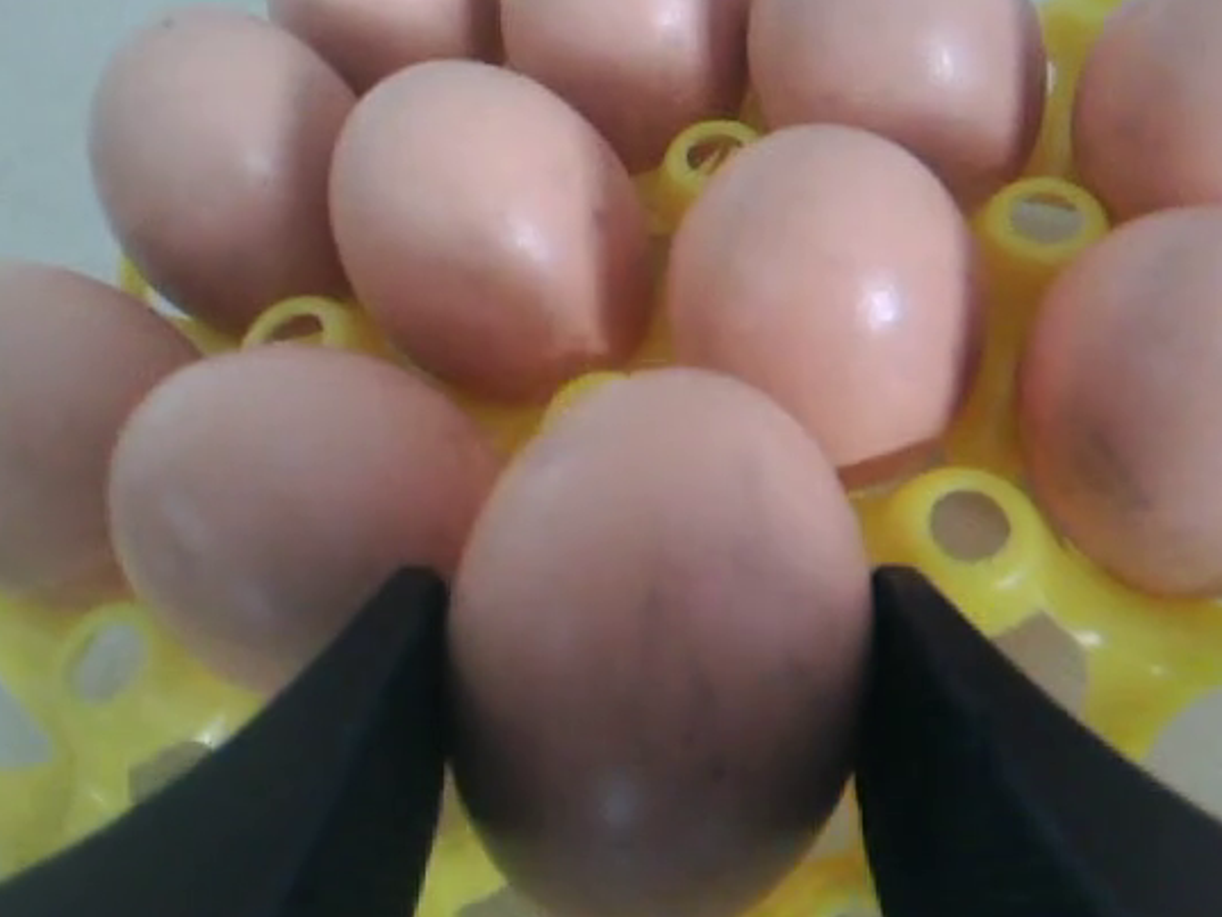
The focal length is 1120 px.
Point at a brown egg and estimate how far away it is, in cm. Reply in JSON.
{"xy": [658, 615], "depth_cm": 9.8}
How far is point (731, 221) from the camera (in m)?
0.15
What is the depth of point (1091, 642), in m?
0.14
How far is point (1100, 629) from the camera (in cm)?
13.6
